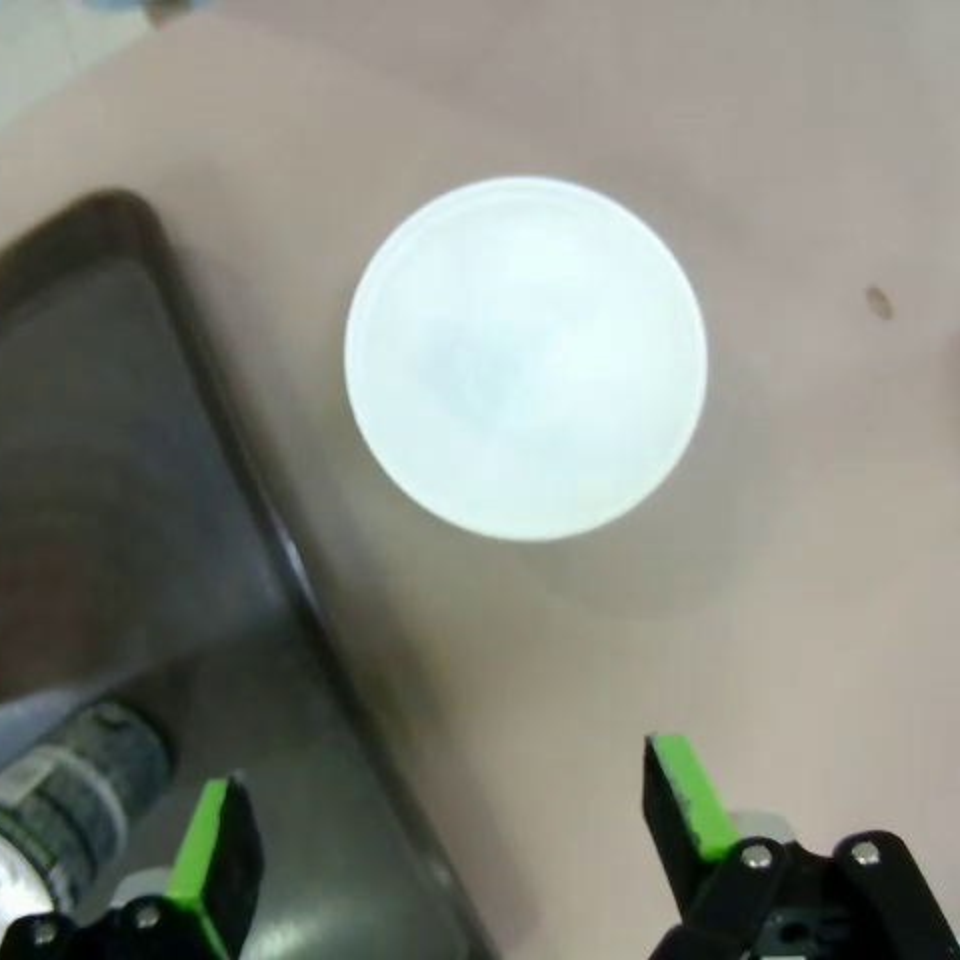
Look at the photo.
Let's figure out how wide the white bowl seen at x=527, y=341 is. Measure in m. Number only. 0.123
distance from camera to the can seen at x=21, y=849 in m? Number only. 0.183
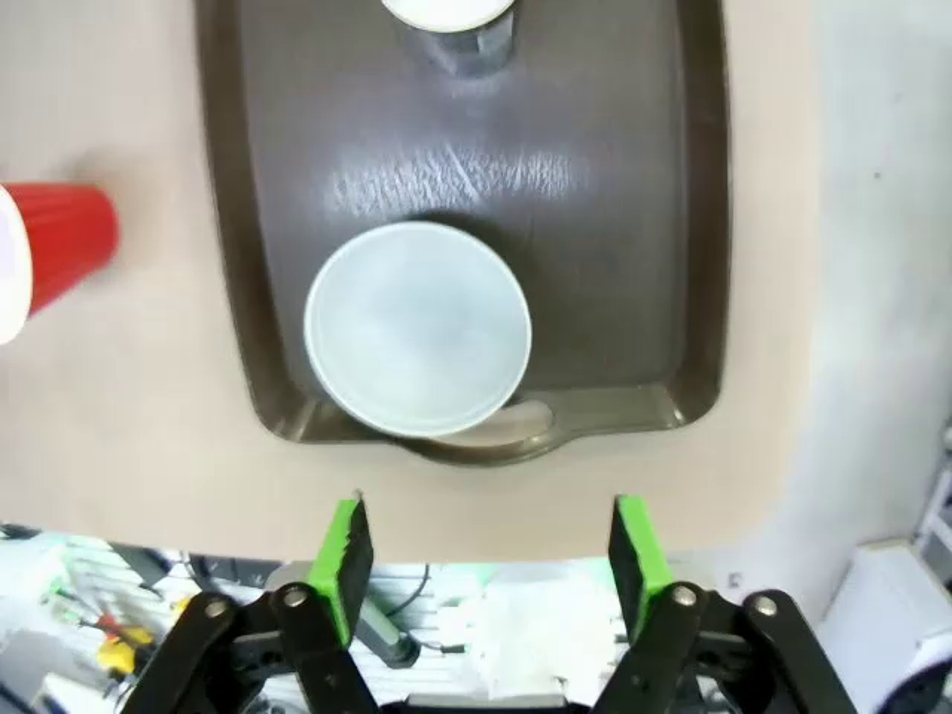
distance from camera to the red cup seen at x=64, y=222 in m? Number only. 0.240
